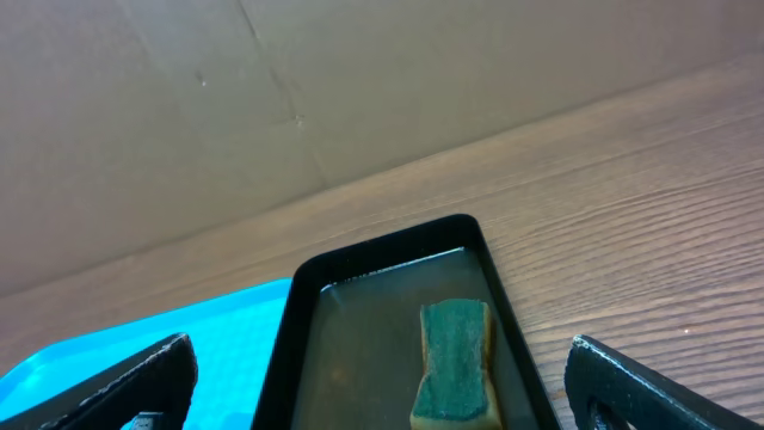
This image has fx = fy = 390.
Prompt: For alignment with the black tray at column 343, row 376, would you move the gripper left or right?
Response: Left

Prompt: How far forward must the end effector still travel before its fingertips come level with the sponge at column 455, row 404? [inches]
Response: 3.5 inches

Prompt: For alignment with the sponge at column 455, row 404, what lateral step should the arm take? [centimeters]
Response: Right 4.5 centimeters

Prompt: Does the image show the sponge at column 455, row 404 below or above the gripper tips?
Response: Below

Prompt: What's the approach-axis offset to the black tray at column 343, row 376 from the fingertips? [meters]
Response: 0.156 meters

